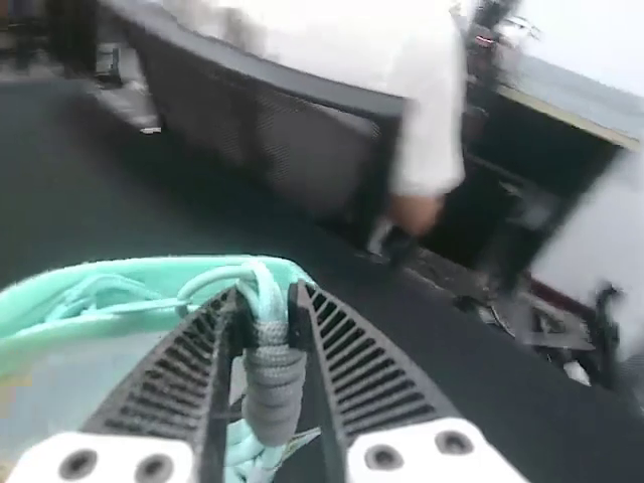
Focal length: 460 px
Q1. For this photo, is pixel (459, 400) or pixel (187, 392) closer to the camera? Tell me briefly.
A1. Pixel (187, 392) is closest.

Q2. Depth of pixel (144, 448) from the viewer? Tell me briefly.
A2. 72 millimeters from the camera.

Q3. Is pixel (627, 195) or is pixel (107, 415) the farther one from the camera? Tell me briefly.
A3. Pixel (627, 195), by depth.

